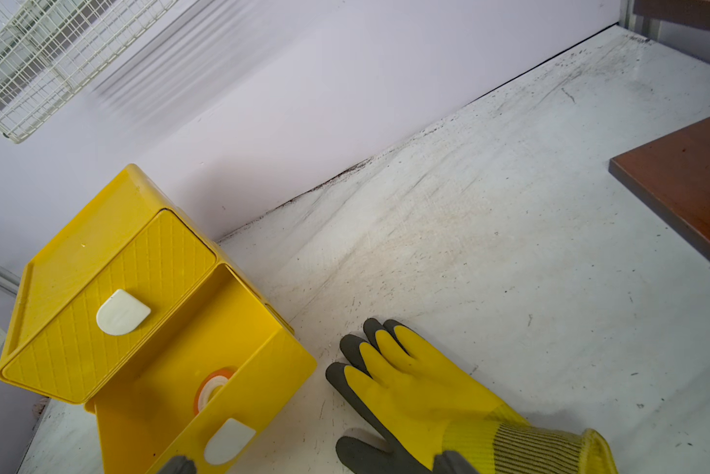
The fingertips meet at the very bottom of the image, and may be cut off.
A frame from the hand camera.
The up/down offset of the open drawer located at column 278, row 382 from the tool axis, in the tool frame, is 10.6 cm down.
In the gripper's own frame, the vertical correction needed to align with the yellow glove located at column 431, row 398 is 12.4 cm down.
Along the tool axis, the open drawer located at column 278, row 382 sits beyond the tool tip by 15.1 cm.
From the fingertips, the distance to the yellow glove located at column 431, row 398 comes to 22.3 cm.
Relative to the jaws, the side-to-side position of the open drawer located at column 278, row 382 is 2.8 cm left.
